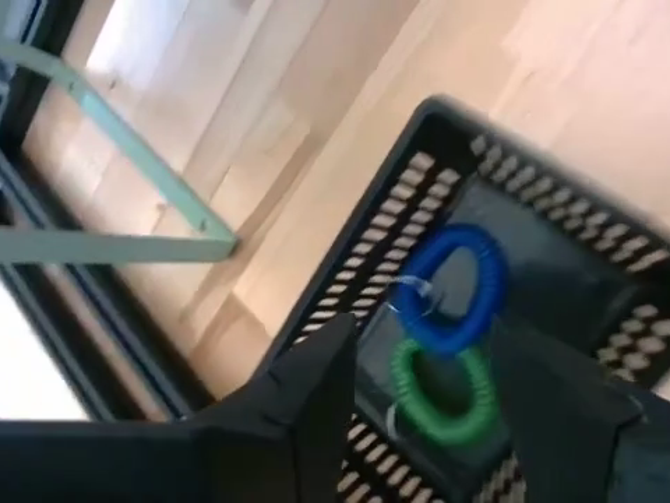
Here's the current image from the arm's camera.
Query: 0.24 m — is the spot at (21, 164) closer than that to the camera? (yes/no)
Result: No.
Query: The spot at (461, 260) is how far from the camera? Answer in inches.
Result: 7.9 in.
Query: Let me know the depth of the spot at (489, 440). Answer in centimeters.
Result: 19.2 cm.
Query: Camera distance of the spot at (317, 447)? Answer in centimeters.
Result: 6.9 cm.
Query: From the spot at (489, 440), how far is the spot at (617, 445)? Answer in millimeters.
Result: 153 mm.
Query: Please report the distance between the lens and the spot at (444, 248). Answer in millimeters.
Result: 196 mm.
